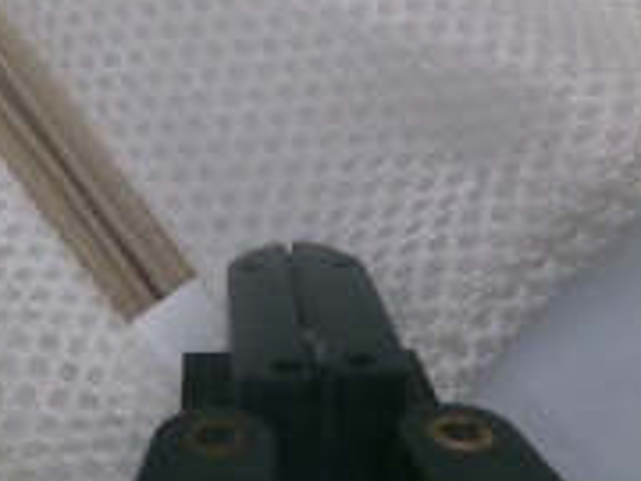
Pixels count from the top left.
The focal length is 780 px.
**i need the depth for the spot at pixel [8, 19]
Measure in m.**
around 0.121 m

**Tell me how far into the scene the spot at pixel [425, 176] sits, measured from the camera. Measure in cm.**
around 10.3 cm

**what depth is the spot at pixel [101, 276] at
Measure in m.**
around 0.094 m

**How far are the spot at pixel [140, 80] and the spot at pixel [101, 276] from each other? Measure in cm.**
around 3.3 cm

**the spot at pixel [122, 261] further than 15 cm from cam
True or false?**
false

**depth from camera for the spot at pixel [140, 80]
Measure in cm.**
around 11.1 cm

